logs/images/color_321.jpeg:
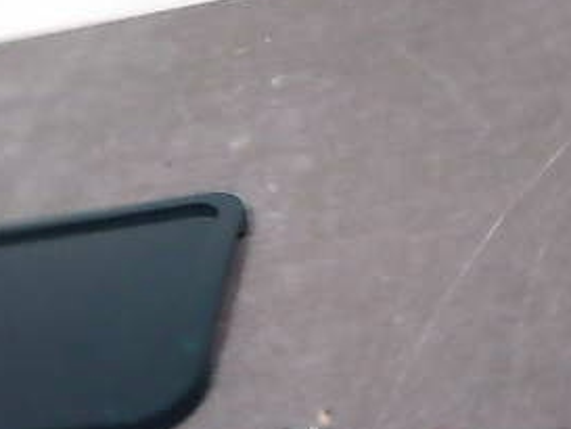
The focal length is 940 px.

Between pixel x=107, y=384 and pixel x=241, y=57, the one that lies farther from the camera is pixel x=241, y=57.
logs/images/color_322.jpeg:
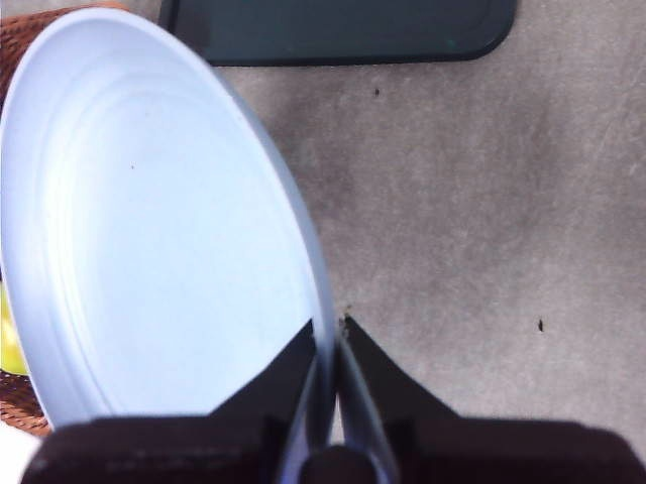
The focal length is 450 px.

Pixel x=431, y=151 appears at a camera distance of 270 millimeters.
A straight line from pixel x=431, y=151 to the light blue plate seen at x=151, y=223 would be 163 millimeters long.
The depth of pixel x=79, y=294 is 224 millimeters.
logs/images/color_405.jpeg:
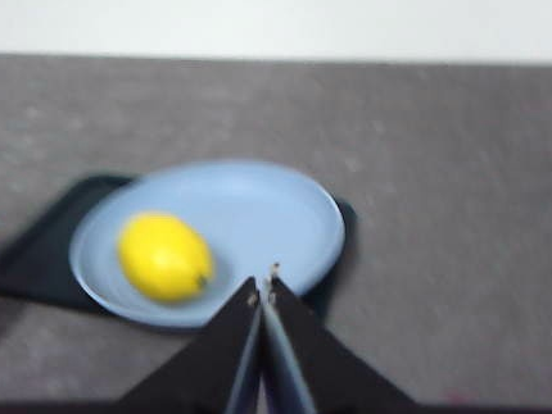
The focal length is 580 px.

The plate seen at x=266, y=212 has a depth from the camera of 479 millimeters.
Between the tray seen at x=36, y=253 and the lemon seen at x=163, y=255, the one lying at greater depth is the tray.
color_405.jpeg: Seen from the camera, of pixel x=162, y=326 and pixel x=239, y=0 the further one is pixel x=239, y=0.
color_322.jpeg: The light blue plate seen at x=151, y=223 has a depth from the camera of 188 millimeters.
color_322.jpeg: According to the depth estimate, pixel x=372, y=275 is 278 millimeters from the camera.
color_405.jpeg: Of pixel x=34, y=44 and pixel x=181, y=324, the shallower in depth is pixel x=181, y=324.
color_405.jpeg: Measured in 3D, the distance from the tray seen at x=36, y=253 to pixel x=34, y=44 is 545 millimeters.
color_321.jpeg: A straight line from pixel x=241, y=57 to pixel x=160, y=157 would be 143 millimeters long.
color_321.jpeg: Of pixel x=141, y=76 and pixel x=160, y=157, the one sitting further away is pixel x=141, y=76.
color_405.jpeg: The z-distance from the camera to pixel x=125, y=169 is 578 millimeters.
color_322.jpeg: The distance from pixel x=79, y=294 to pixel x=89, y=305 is 8 millimeters.
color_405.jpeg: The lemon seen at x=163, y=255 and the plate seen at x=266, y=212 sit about 124 millimeters from each other.
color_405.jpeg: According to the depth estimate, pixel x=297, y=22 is 773 millimeters from the camera.
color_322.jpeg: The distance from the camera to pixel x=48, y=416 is 214 millimeters.
